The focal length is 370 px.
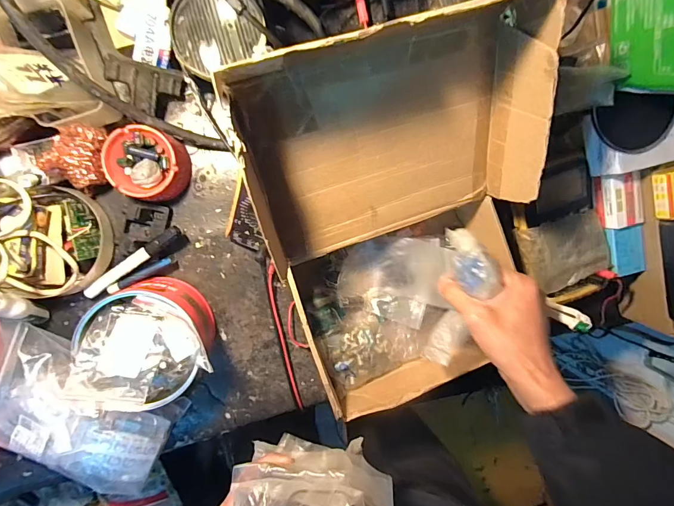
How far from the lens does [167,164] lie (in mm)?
427

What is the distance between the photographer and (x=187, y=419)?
497mm

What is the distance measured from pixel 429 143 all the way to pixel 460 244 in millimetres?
106

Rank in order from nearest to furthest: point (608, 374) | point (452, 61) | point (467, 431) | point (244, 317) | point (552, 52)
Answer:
point (552, 52)
point (452, 61)
point (244, 317)
point (608, 374)
point (467, 431)

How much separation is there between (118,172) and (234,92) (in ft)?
0.69

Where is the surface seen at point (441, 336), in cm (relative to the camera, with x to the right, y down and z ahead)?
(11.1, 8.8, 39.8)

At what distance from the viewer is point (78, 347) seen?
0.37 meters

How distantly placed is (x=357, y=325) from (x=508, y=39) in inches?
13.60

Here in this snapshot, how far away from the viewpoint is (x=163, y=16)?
37.5 cm

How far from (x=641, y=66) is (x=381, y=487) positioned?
18.05 inches

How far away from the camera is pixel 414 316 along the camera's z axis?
1.582ft

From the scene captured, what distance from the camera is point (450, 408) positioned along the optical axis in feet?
3.31

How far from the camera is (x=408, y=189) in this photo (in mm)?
397

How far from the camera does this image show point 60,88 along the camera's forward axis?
38.1 centimetres

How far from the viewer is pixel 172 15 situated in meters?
0.37

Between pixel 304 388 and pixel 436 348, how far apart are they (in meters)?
0.21

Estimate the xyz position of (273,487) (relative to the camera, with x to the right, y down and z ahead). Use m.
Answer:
(-0.059, 0.216, 0.345)

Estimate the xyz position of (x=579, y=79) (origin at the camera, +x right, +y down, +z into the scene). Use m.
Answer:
(0.248, -0.178, 0.384)

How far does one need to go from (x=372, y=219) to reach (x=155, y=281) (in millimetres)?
265

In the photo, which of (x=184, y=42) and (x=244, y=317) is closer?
(x=184, y=42)

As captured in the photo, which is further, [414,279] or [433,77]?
[414,279]

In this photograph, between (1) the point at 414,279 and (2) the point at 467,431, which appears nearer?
(1) the point at 414,279

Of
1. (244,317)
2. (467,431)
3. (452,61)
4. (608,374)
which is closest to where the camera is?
(452,61)
